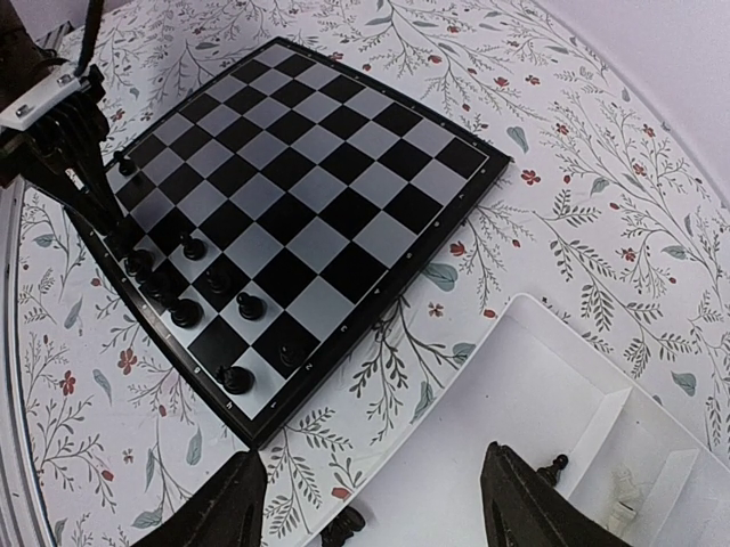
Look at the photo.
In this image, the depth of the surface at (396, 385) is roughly 9.4 in.
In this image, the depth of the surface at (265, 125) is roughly 12.0 in.
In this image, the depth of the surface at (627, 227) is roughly 11.2 in.
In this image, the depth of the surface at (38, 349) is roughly 9.5 in.
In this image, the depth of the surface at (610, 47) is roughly 15.3 in.
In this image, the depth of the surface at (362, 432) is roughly 8.9 in.
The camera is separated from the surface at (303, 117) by 12.1 in.
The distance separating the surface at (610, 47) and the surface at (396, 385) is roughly 19.8 in.
